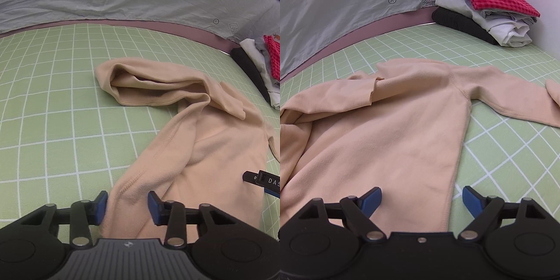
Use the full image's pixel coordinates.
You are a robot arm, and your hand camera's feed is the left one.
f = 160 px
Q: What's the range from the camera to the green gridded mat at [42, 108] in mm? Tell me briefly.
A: That's 201 mm.
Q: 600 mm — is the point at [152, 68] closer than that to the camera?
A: Yes
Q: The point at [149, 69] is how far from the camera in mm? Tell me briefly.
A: Approximately 234 mm.
